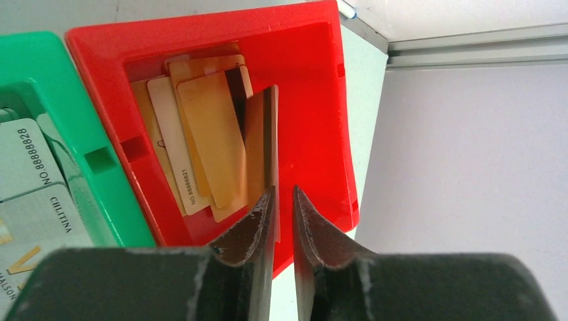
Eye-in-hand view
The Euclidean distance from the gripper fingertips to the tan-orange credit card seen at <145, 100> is 0.093 m.
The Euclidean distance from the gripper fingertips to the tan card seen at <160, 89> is 0.091 m.
